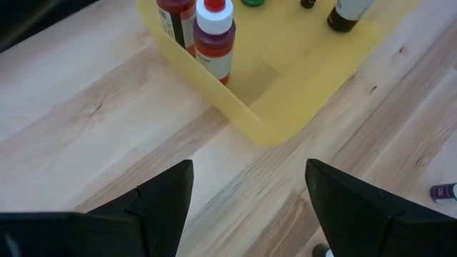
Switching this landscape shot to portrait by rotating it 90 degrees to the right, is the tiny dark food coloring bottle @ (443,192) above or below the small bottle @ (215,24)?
Below.

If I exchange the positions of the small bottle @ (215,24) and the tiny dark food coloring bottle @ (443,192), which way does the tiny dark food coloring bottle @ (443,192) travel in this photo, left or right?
Left.

